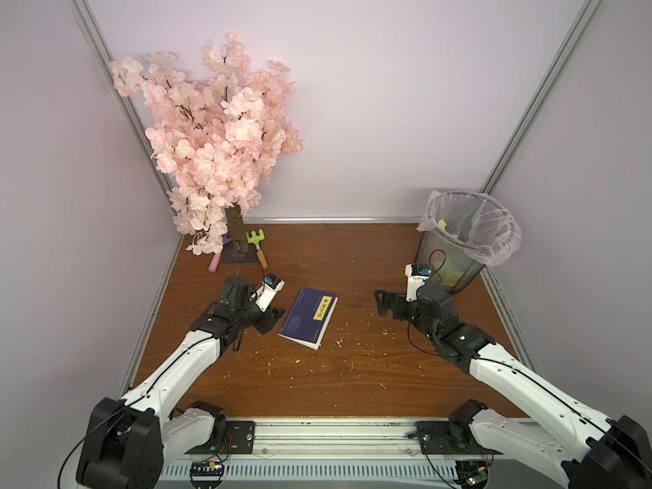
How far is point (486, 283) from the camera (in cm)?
105.9
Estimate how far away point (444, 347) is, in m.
0.581
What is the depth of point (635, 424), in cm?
40.7
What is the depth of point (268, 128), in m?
0.813
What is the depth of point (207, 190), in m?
0.650
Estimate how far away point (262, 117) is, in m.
0.595
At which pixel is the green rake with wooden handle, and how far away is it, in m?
(255, 238), 1.160 m
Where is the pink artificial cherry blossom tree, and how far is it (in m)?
(224, 130), 0.631 m
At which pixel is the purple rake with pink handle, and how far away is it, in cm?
(213, 265), 107.5 cm
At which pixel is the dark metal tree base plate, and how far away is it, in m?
(232, 253), 1.131 m
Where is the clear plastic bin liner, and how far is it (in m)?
(482, 228), 0.936 m
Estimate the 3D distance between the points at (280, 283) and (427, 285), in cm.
34.7
